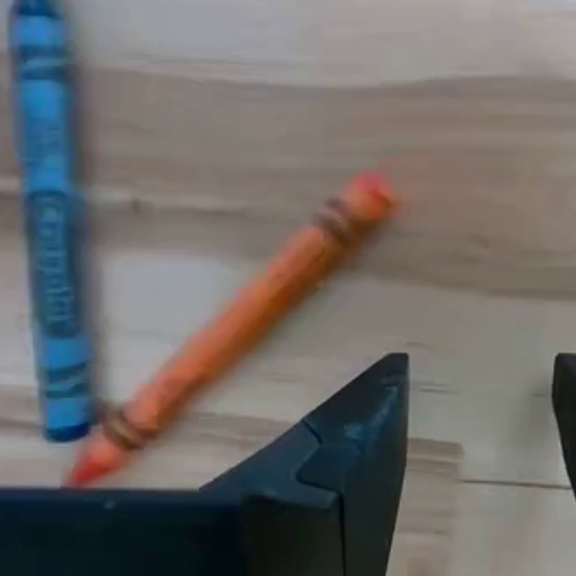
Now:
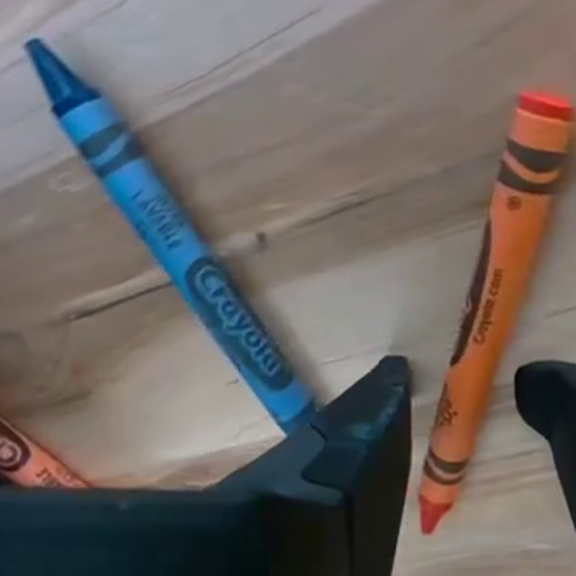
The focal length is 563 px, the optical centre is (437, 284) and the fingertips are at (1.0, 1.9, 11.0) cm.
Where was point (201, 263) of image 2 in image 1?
[51, 193]
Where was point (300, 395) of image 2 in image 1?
[79, 348]
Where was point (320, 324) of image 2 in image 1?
[134, 295]
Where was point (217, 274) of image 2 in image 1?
[58, 208]
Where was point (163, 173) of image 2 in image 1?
[76, 107]
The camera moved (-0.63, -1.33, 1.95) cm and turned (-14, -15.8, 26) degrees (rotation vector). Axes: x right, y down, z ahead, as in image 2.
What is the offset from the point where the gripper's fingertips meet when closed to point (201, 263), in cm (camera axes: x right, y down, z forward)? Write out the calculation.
Same point in image 1: (51, 193)
Lens distortion: small
With the camera's turn undone = (51, 193) rotated by (14, 15.8, -26) degrees = (206, 203)
Disparity in y = 203 - 263 = -60 px
Pixels from centre = 203 - 284 = -81 px
Depth = (focal length * move down - pixels from centre * move ahead) / disparity = (563 * (-1.33) - (-81) * 1.95) / (-60) = (-748.79 - (-157.95)) / (-60) = -590.84 / (-60) = 9.8 cm
Right of the camera = (x - centre x) * depth / focal length = (201 - 437) * 9.8 / 563 = -4.1 cm
Down from the camera = (y - centre y) * depth / focal length = (263 - 284) * 9.8 / 563 = -0.4 cm
From the fingertips = (right, down, depth) - fingertips = (-4.1, -0.4, 9.8) - (1.0, 1.9, 11.0) = (-5.1, -2.3, -1.2) cm
Is that point where the fingertips would close? no
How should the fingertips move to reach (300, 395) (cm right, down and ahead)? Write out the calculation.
Same point in image 1: (79, 348)
Lens distortion: small
With the camera's turn undone = (79, 348) rotated by (14, 15.8, -26) degrees = (295, 313)
Disparity in y = 313 - 395 = -82 px
Pixels from centre = 313 - 284 = 29 px
Depth = (focal length * move down - pixels from centre * move ahead) / disparity = (563 * (-1.33) - 29 * 1.95) / (-82) = (-748.79 - 56.55) / (-82) = -805.34 / (-82) = 9.8 cm
Right of the camera = (x - centre x) * depth / focal length = (300 - 437) * 9.8 / 563 = -2.4 cm
Down from the camera = (y - centre y) * depth / focal length = (395 - 284) * 9.8 / 563 = 1.9 cm
From the fingertips = (right, down, depth) - fingertips = (-2.4, 1.9, 9.8) - (1.0, 1.9, 11.0) = (-3.4, 0.0, -1.2) cm
Is that point where the fingertips would close? maybe
